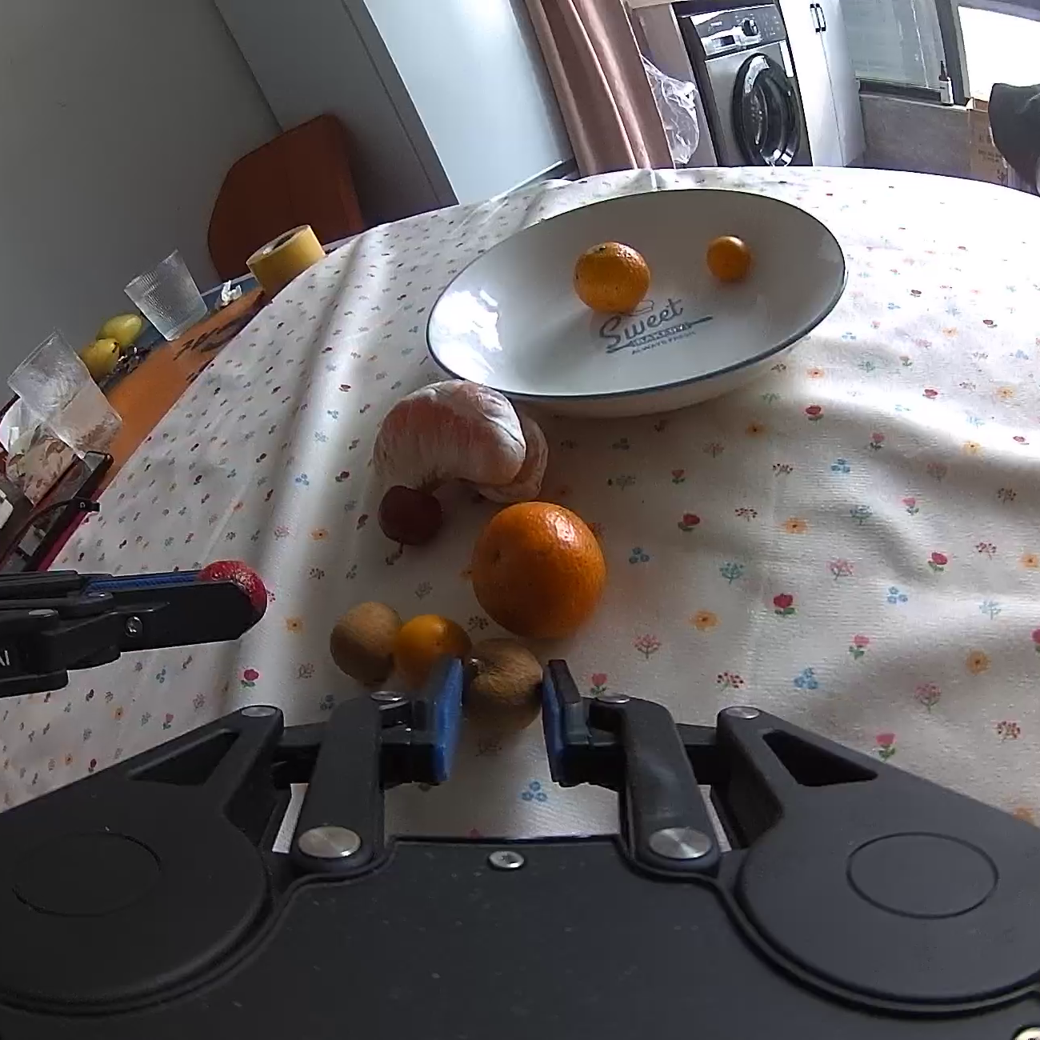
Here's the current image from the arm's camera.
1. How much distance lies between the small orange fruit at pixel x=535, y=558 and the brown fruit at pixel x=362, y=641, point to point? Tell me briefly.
Just about 0.068 m.
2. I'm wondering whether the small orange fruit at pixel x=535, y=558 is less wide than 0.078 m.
yep
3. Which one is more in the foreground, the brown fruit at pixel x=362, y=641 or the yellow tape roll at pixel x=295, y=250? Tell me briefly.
It looks like the brown fruit is nearer.
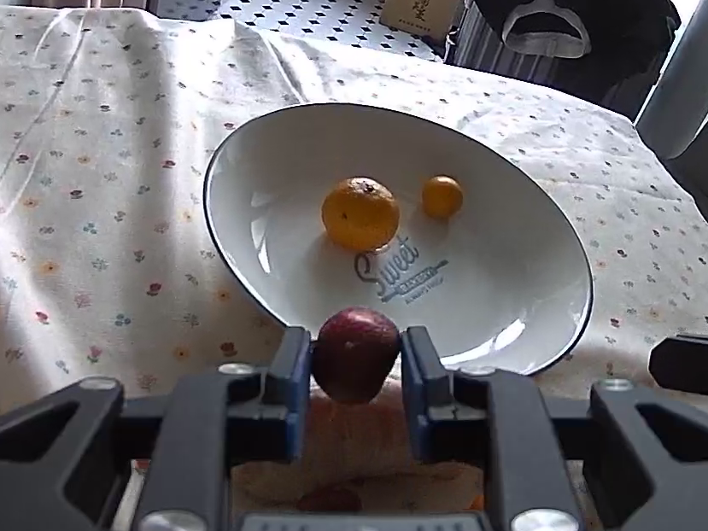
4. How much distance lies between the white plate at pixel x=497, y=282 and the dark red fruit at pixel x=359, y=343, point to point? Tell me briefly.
Just about 0.232 m.
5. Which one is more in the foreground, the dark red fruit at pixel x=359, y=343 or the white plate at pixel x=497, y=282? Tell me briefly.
It looks like the dark red fruit is nearer.
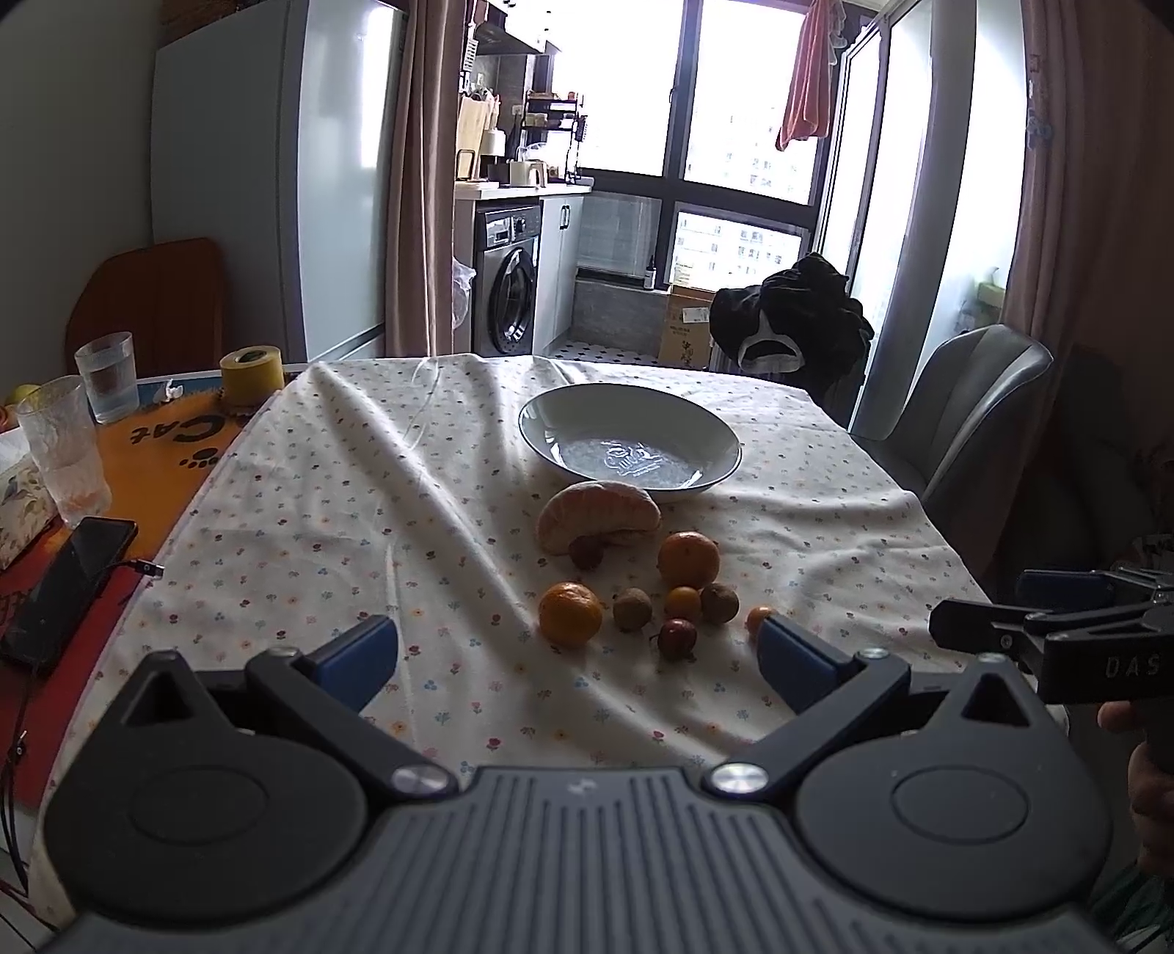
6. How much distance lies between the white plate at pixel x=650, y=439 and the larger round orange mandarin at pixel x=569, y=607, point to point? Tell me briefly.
Just about 0.279 m.
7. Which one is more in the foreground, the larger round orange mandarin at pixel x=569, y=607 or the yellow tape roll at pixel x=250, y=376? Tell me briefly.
It looks like the larger round orange mandarin is nearer.
